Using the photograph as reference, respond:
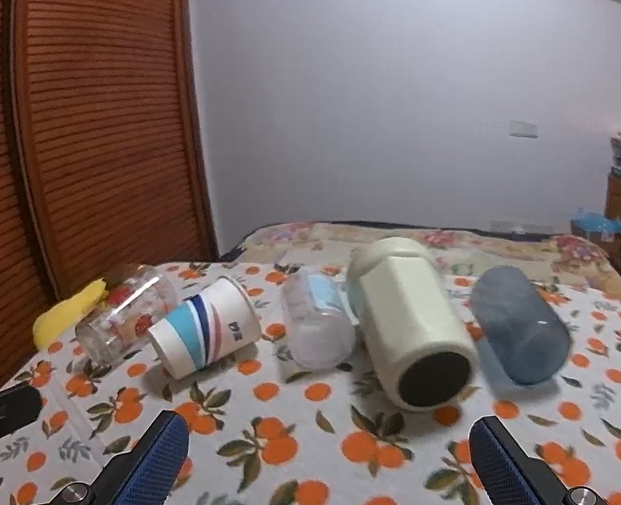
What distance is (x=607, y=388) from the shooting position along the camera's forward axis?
233 mm

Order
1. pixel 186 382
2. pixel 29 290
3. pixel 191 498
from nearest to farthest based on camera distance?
pixel 191 498 < pixel 186 382 < pixel 29 290

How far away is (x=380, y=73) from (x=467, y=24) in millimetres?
593

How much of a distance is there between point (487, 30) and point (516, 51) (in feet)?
0.644

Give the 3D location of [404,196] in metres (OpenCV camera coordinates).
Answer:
(0.552, -0.340, 2.176)

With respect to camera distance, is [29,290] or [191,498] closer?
[191,498]

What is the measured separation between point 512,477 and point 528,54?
90.99 inches

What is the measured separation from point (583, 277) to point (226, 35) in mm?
2285

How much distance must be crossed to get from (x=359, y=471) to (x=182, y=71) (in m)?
1.390

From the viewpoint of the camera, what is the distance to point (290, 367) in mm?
311

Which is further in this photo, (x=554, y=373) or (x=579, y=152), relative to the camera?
(x=579, y=152)

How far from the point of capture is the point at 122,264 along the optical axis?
3.258ft

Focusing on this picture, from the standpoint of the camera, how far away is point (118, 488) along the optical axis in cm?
6.6

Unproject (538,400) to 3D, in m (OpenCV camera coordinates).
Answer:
(0.179, 0.110, 0.238)

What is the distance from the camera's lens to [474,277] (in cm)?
44.4

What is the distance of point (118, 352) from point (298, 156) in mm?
2055

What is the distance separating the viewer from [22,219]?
68.6 centimetres

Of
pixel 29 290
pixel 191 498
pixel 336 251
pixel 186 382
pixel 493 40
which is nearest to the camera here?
pixel 191 498

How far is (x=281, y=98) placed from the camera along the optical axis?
215.2 centimetres

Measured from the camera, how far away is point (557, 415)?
220 millimetres

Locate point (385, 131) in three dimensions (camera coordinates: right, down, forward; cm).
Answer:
(42.1, -70.4, 206.8)

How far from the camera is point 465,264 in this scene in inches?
44.55

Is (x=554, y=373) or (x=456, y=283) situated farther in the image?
(x=456, y=283)
